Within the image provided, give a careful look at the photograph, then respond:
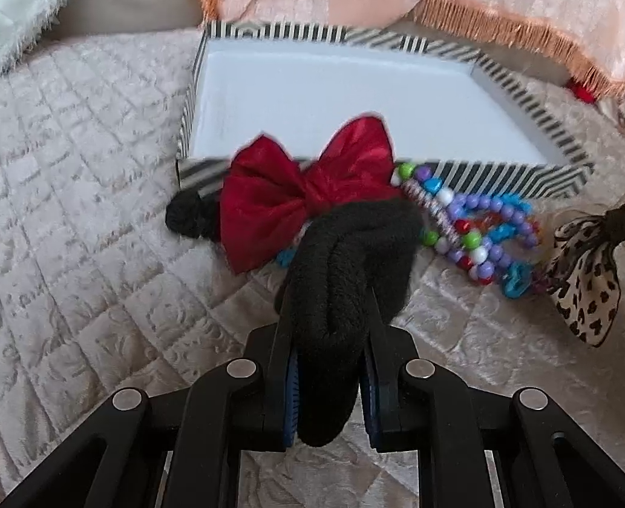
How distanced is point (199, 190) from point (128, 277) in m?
0.062

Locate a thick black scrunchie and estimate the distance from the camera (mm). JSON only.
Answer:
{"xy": [349, 268], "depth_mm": 102}

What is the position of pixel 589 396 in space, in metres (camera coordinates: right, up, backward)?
(0.151, -0.085, -0.155)

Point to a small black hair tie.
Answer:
(186, 213)

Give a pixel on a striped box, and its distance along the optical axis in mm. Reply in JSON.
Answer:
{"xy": [506, 177], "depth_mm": 232}

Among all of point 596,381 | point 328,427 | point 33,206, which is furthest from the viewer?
point 33,206

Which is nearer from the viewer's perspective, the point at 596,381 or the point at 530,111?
the point at 596,381

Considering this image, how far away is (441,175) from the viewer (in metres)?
0.218

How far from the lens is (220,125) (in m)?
0.260

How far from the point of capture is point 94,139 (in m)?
0.240

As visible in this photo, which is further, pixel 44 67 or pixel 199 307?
pixel 44 67

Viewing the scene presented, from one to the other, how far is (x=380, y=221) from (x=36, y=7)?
17.25 inches

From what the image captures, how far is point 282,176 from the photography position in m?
0.169

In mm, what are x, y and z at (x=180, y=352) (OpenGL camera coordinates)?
(-58, -44, -154)

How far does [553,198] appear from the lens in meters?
0.269

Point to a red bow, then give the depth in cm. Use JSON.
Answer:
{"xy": [296, 189], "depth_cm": 17.3}

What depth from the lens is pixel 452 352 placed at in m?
0.171

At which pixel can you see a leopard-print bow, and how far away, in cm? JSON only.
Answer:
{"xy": [585, 275], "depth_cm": 16.1}

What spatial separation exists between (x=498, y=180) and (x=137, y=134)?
26.7cm

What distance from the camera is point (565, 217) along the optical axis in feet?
0.842

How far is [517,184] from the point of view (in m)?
0.242

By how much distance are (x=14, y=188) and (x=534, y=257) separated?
366 millimetres
